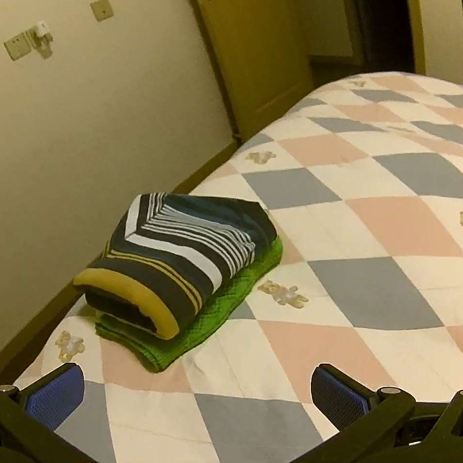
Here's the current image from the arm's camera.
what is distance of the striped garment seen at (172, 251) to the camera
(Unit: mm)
Around 498 millimeters.

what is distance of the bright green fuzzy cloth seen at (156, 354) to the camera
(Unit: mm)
Around 481 millimeters.

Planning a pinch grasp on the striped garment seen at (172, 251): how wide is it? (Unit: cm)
roughly 26 centimeters

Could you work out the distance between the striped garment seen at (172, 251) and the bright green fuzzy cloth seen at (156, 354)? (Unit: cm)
Looks like 14 centimeters.

